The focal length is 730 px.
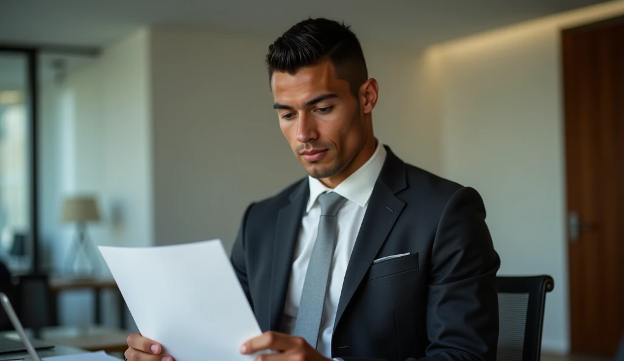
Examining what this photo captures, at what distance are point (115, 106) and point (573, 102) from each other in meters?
4.09

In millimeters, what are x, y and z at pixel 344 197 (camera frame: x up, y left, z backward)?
(-45, -84, -1869)

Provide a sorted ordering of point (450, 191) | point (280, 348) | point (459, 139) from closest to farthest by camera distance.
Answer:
point (280, 348) → point (450, 191) → point (459, 139)

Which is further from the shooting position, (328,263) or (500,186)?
(500,186)

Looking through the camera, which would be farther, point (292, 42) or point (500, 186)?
point (500, 186)

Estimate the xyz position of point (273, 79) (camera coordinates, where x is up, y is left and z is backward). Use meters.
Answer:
(0.25, 0.09, -1.80)

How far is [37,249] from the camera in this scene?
6.82 metres

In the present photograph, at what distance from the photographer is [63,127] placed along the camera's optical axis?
795cm

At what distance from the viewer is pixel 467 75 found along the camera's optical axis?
283 inches

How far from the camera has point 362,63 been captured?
1853mm

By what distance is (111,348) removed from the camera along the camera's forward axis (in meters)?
2.40

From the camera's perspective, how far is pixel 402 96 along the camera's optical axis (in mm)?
7387

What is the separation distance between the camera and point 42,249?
7.99 meters

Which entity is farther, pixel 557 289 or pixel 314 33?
pixel 557 289

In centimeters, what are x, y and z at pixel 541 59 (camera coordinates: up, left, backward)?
(106, -200, -635)

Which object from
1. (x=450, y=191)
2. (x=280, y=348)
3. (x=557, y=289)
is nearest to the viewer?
(x=280, y=348)

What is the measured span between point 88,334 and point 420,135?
207 inches

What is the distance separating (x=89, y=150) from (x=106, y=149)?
0.52 metres

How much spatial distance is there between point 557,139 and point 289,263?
191 inches

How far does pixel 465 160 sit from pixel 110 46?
11.8 ft

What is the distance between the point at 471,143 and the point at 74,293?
4433mm

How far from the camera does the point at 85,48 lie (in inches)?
279

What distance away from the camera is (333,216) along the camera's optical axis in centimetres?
186
